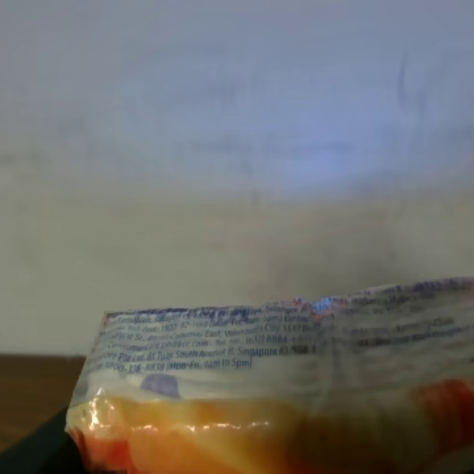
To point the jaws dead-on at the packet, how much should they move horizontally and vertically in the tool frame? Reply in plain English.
13 mm to the right and 26 mm up, then it's aligned.

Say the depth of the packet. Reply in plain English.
The camera is 62 mm from the packet.

